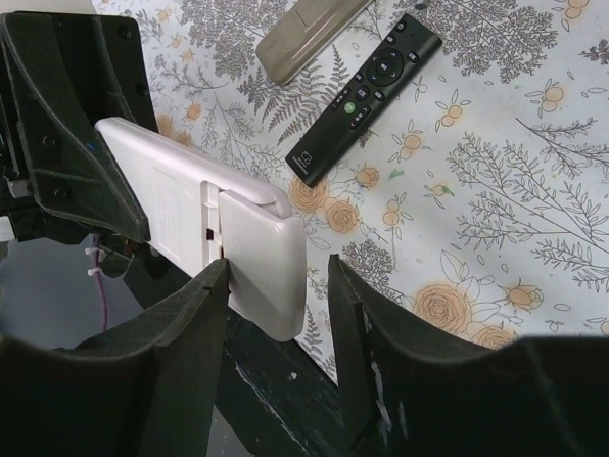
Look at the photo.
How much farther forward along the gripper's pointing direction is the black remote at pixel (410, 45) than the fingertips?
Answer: 0.210 m
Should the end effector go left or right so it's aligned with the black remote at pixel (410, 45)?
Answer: right
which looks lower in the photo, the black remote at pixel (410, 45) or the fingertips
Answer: the fingertips
